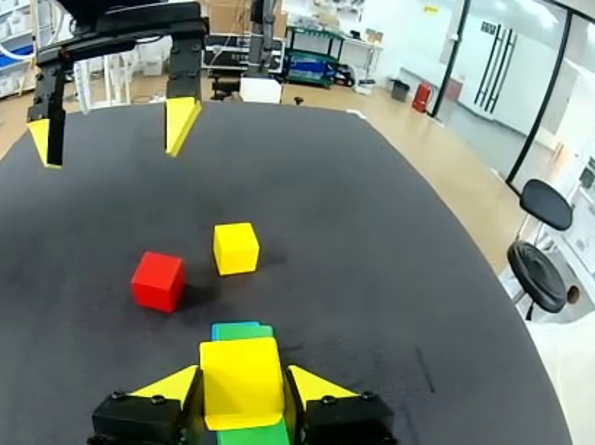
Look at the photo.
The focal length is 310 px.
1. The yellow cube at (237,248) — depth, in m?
The yellow cube at (237,248) sits about 0.237 m away.
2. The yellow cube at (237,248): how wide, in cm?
It's about 3.5 cm across.
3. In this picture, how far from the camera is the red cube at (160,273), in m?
About 0.210 m from the camera.
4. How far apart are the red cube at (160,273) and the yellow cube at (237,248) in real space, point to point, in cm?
Roughly 6.2 cm.
